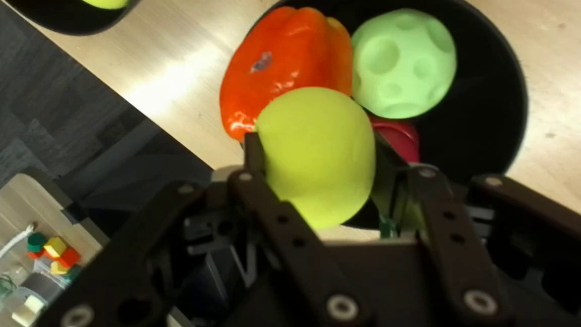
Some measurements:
How far is the pale green ball at pixel column 405, row 64 located from the smooth lime-yellow ball at pixel column 314, row 160?
a: 0.140 m
b: 0.086 m
=> b
To pick up the pale green ball at pixel column 405, row 64, how wide is it across?
a: 0.053 m
b: 0.096 m
=> a
Which one's nearer, the pale green ball at pixel column 405, row 64 or the smooth lime-yellow ball at pixel column 314, row 160?
a: the smooth lime-yellow ball
b: the pale green ball
=> a
